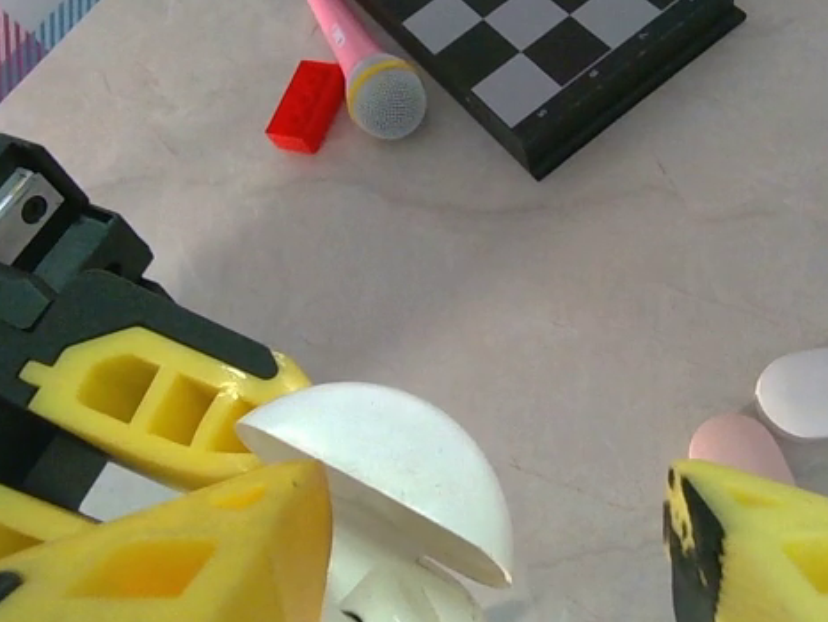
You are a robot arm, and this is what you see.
length estimate for the red brick: 69 mm.
the red brick distance from lens: 475 mm.
width (the red brick): 38 mm.
nearer the camera, the lid or the pink toy microphone: The lid.
